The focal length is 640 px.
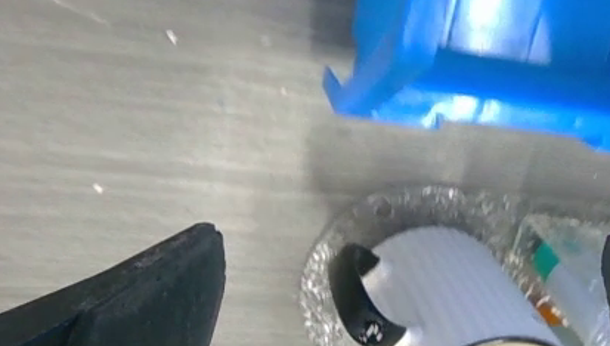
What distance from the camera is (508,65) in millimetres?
275

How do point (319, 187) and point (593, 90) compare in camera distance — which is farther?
point (319, 187)

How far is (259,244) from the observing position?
0.311 metres

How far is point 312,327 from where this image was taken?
13.19 inches

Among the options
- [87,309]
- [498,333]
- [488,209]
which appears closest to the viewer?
[87,309]

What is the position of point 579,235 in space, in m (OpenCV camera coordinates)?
(0.141, 0.033, 0.310)

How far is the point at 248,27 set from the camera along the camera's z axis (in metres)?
0.268

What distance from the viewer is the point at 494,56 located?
0.915ft

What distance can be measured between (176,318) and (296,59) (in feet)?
0.554

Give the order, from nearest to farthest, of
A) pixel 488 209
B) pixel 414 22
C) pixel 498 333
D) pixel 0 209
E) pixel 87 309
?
pixel 87 309
pixel 414 22
pixel 498 333
pixel 0 209
pixel 488 209

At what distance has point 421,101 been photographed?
22.6cm

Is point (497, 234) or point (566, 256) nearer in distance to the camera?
point (566, 256)

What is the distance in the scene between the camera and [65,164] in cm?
28.4

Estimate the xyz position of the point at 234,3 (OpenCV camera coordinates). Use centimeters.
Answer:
(-2.7, -6.8, 26.4)

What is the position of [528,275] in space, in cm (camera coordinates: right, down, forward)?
(12.3, 5.7, 33.8)

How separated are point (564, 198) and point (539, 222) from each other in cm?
1.9

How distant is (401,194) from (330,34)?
86 millimetres

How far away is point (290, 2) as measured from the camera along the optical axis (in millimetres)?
266

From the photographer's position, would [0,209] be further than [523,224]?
No

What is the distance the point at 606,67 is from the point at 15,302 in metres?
0.292

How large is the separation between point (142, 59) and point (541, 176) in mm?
196

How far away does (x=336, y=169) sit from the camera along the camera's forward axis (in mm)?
300
